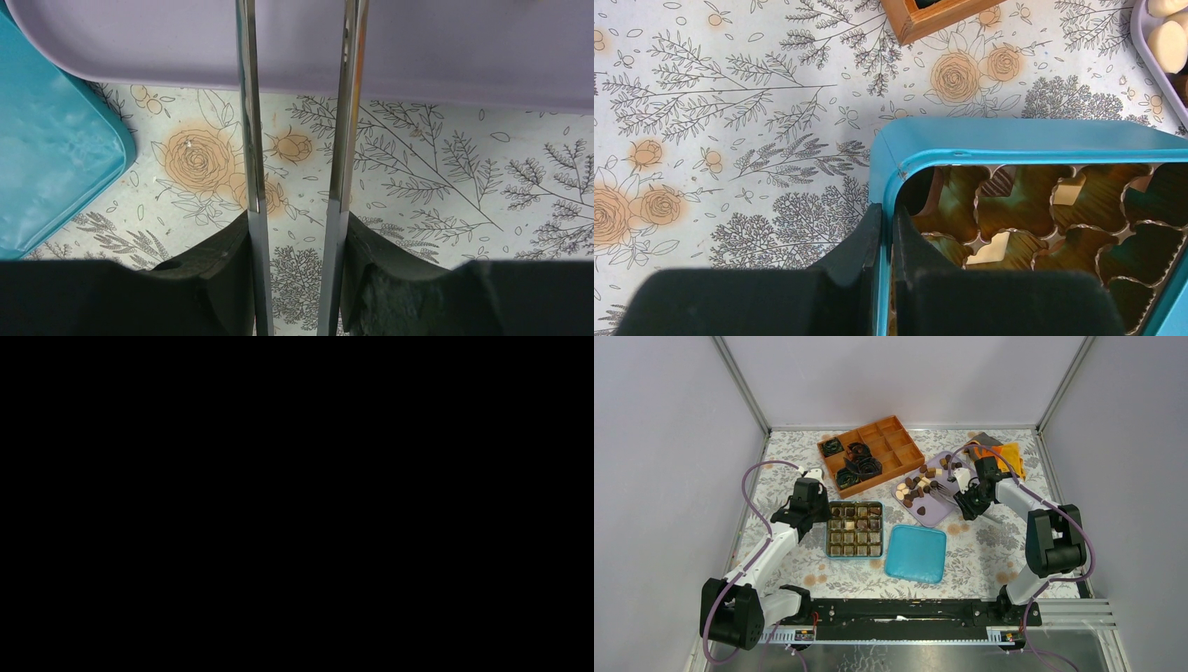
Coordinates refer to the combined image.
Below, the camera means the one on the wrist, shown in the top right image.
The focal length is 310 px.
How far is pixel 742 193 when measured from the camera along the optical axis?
9.10 inches

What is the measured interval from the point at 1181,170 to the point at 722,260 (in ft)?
0.949

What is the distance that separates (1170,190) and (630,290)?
34.9cm

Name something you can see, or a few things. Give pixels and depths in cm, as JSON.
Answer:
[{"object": "teal tin", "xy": [1020, 142], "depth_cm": 13.6}]

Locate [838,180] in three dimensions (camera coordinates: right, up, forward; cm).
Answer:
(-4.0, -0.9, 23.8)

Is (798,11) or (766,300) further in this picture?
(798,11)

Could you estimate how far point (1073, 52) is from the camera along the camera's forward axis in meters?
0.251

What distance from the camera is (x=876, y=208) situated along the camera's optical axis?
133 millimetres

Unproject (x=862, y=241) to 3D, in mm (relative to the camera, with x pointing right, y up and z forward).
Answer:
(-9, -22, 96)

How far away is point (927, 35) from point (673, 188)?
0.718 ft

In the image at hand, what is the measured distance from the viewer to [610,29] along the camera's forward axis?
8.36 inches

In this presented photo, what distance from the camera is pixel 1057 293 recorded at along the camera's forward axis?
3.2cm

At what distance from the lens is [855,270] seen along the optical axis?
73mm

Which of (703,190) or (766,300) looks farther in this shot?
(703,190)

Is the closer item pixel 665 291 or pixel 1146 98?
pixel 665 291

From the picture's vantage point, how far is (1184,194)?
5.93 inches

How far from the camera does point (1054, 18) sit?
247 mm

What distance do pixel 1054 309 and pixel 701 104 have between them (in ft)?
0.826
